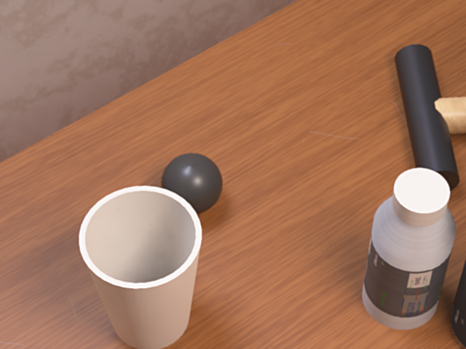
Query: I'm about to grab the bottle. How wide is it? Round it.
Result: approximately 0.05 metres
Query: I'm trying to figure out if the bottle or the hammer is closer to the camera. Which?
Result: the bottle
